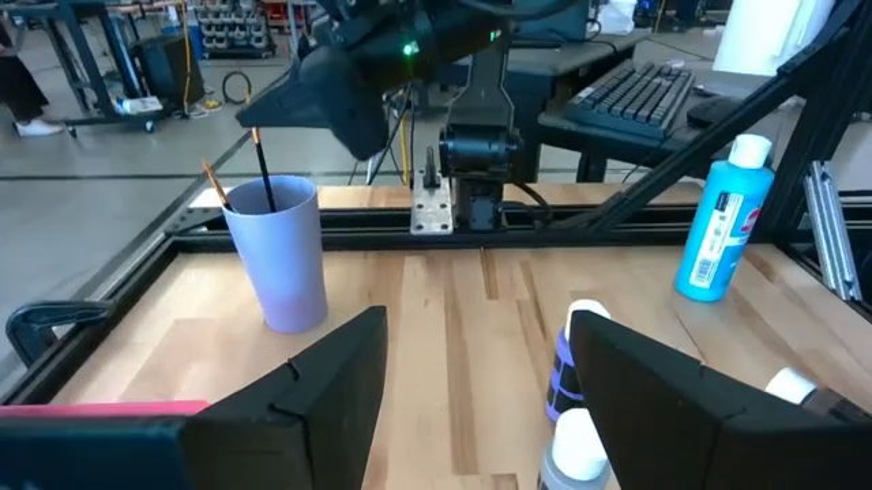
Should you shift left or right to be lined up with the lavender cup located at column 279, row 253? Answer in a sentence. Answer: To grasp the lavender cup located at column 279, row 253, the jaws have to slide left.
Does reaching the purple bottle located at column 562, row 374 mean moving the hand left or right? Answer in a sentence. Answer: Relative to my fingers, the purple bottle located at column 562, row 374 is on my right.
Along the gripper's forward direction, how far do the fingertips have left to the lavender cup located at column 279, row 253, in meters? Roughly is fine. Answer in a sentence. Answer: For the fingertips to be even with the lavender cup located at column 279, row 253, the arm must advance 0.24 m.
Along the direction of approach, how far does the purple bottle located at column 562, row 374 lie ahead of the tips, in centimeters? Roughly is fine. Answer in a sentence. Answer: Counting only the direction the gripper points, the purple bottle located at column 562, row 374 is ahead of the jaw tips by 16 cm.
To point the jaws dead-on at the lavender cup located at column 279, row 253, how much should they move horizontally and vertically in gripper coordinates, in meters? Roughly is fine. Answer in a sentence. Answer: To line the gripper up with the lavender cup located at column 279, row 253 in its own frame, it should move 0.14 m to the left and 0.07 m down.
